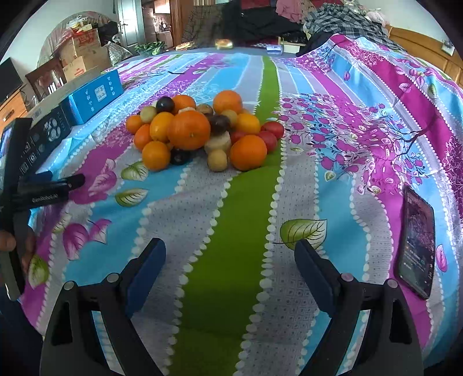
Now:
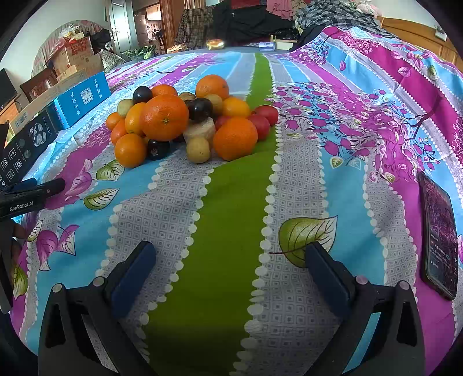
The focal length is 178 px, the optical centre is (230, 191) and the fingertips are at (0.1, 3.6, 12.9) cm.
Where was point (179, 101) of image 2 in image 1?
[202, 117]
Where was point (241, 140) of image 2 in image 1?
[254, 155]
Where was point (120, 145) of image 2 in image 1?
[147, 151]
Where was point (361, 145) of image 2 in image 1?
[353, 161]
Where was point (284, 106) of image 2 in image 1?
[289, 119]
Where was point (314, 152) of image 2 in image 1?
[312, 167]
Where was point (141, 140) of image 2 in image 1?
[166, 146]
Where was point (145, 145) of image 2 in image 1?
[169, 152]
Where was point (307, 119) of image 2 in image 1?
[309, 134]
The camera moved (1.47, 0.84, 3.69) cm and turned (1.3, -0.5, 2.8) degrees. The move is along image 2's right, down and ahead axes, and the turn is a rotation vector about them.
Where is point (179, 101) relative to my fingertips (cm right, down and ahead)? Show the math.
In image 1: (202, 117)
Lens distortion: too large to triangulate
Estimated depth ≈ 14.1 cm
Right of the camera ≈ -4.6 cm
Down from the camera ≈ -8.2 cm
From the fingertips = (right, down, depth) − fingertips = (-4.6, -8.2, 14.1) − (0.1, 3.6, 12.9) = (-4.7, -11.8, 1.2) cm
Is that point where the fingertips would close? no
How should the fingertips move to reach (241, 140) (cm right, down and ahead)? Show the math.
In image 1: (254, 155)
Lens distortion: small
Without the rotation = (254, 155) rotated by (-1.3, 0.5, -2.8) degrees = (254, 158)
Parallax in y = 158 − 140 = 18 px
Pixels from centre = 158 − 191 = -33 px
Depth = (focal length × move down − pixels from centre × move ahead) / parallax = (178 × 0.84 − (-33) × 3.69) / 18 = (149.52 − (-121.77)) / 18 = 271.29 / 18 = 15.1 cm
Right of the camera ≈ 0.9 cm
Down from the camera ≈ -4.5 cm
From the fingertips = (right, down, depth) − fingertips = (0.9, -4.5, 15.1) − (0.1, 3.6, 12.9) = (0.8, -8.1, 2.2) cm
Is that point where the fingertips would close? no
